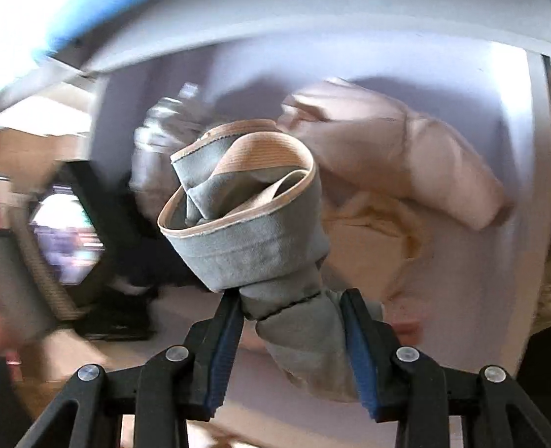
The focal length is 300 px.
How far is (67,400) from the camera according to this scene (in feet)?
0.18

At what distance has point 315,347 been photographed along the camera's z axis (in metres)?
0.10

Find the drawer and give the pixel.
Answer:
(540, 177)

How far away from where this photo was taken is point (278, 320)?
10.7cm

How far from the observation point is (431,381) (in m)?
0.06

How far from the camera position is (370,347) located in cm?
7.9

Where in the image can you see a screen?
(67, 246)

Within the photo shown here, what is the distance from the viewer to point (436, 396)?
2.13 inches

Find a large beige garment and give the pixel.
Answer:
(400, 146)

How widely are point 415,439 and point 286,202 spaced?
7.0 centimetres

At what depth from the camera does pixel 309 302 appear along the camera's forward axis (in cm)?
10.6

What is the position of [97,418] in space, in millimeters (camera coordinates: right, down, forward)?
(-42, 45, 51)

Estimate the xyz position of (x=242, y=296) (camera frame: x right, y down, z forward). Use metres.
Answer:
(-0.012, 0.026, 0.108)

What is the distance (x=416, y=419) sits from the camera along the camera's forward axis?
49 millimetres
